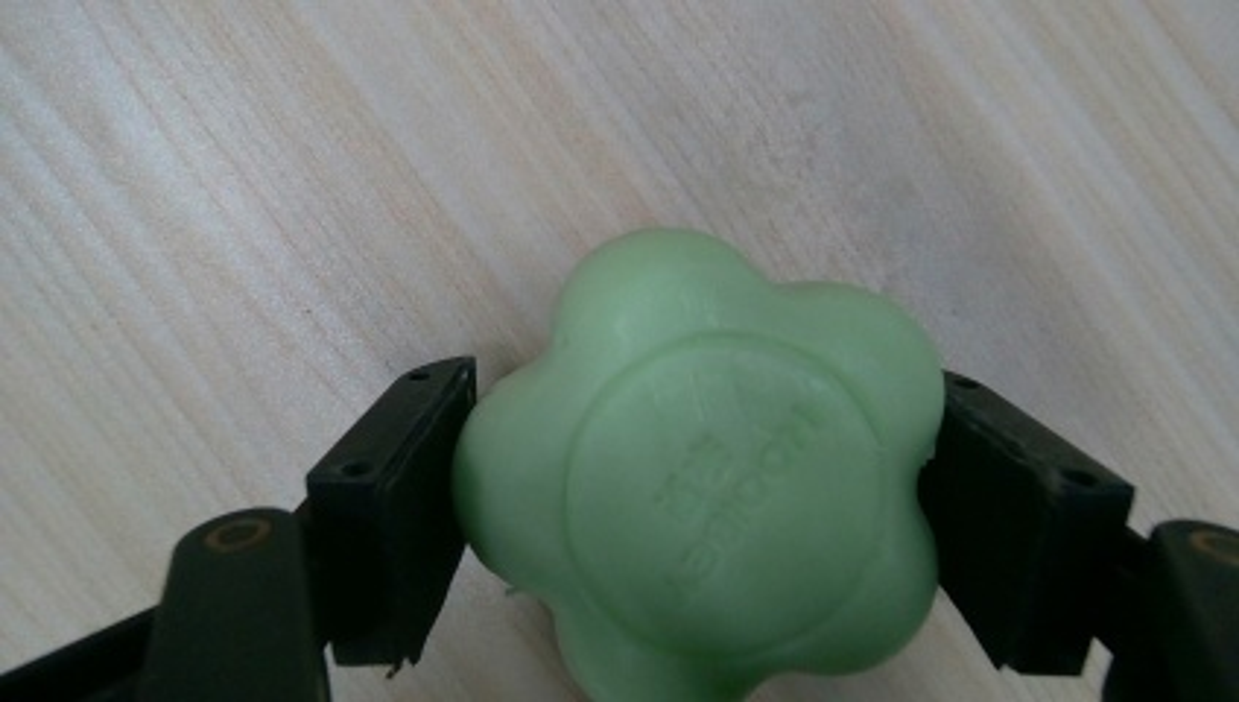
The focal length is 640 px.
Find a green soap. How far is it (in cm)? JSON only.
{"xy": [691, 460], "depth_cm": 6.4}
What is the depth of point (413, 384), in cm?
8.3
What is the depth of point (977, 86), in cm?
11.0
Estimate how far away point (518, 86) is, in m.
0.105
